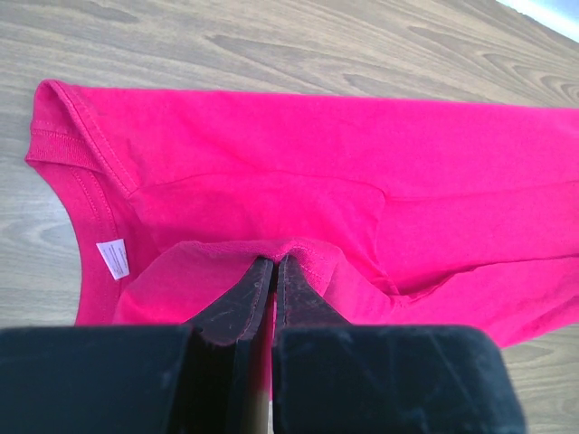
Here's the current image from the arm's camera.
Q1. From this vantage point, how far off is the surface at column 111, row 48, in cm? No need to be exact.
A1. around 25 centimeters

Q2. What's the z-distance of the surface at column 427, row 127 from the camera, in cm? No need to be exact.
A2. around 34 centimeters

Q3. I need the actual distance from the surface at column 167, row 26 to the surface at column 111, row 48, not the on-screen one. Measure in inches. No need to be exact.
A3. around 2 inches

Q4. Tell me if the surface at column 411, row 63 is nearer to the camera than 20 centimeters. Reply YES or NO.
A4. NO

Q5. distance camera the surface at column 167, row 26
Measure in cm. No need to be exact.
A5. around 27 centimeters

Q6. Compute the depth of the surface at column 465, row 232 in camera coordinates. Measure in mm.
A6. around 361 millimeters

